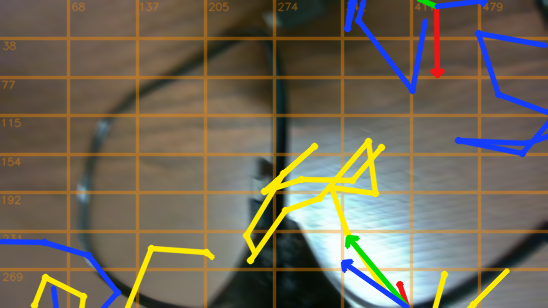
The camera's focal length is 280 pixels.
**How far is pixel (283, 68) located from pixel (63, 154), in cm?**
15.5 cm

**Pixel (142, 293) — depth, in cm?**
20.1 cm

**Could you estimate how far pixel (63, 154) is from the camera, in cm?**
18.1 cm

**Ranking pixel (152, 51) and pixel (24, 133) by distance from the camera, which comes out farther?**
pixel (24, 133)

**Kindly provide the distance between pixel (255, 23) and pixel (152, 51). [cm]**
6.0 cm

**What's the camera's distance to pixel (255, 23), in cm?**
13.9 cm

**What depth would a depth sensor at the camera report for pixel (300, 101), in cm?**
14.4 cm

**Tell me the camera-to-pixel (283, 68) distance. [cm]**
14.2 cm

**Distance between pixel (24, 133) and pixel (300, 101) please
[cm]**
18.3 cm

